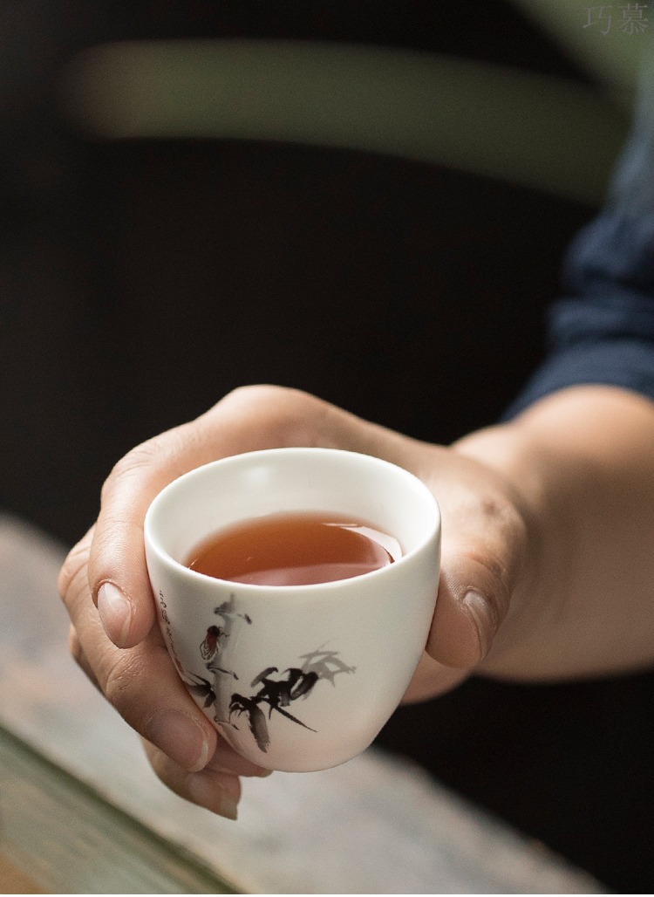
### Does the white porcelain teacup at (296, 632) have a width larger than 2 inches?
Yes.

